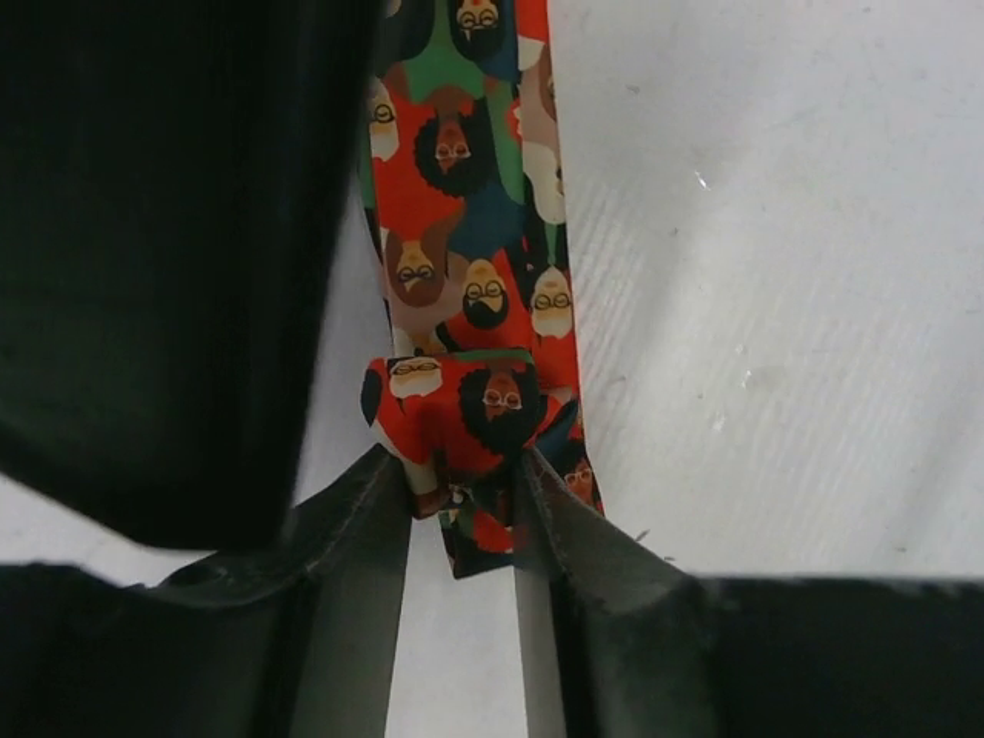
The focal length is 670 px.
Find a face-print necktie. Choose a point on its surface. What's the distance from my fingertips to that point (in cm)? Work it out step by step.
Where the fingertips would meet: at (459, 453), depth ~ 14.9 cm
Face-print necktie: at (474, 392), depth ~ 12.5 cm
Ahead = object depth - fingertip depth = 12.5 - 14.9 = -2.4 cm
Right of the fingertips ~ 0.4 cm
Down from the fingertips ~ -1.4 cm
Straight-line distance = sqrt(ahead**2 + right**2 + down**2) = sqrt((-2.4)**2 + 0.4**2 + (-1.4)**2) = 2.8 cm
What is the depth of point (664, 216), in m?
0.170
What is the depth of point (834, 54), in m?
0.165
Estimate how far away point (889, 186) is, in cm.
17.4
